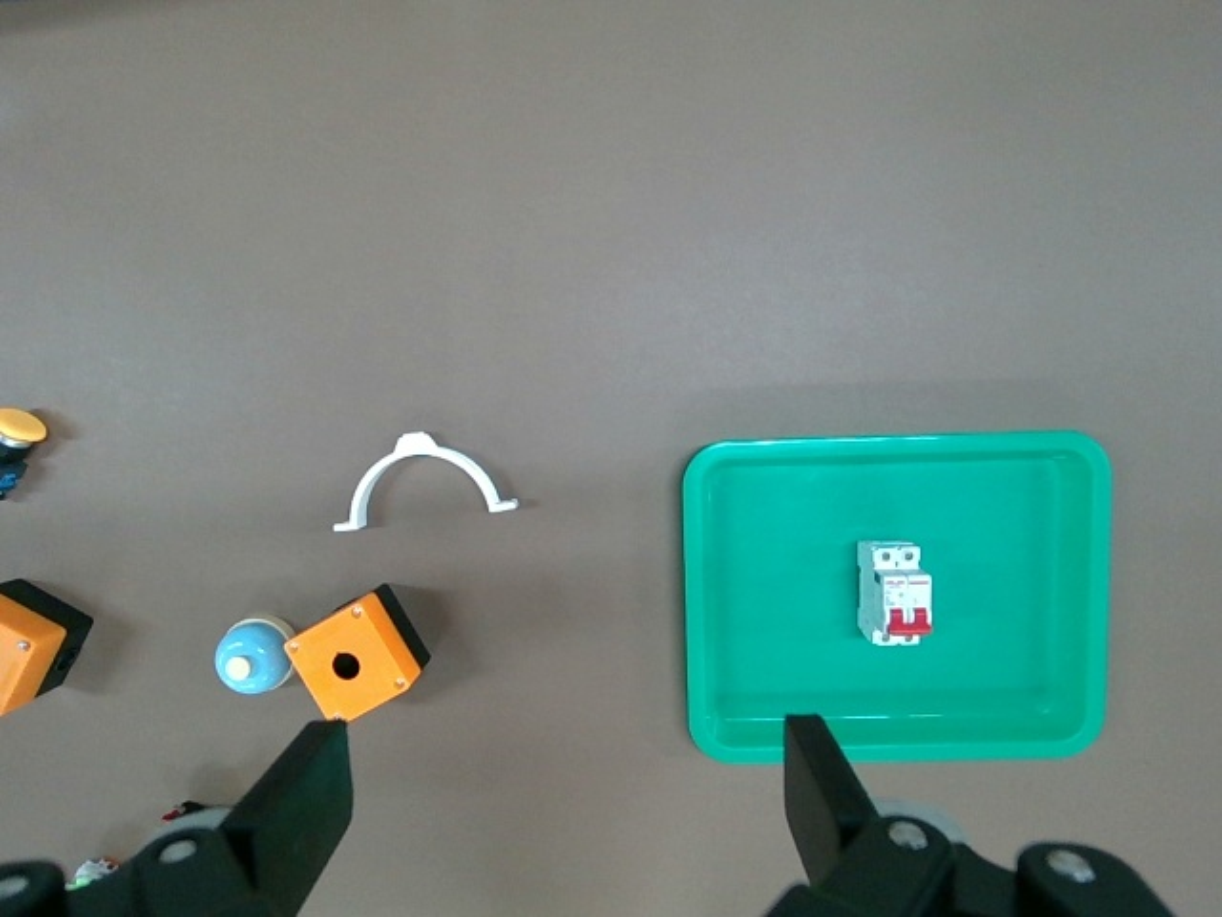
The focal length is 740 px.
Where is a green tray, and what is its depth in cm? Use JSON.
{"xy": [764, 631], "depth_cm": 61.7}
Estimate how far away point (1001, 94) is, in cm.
57.1
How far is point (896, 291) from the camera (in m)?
0.587
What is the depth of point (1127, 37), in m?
0.564
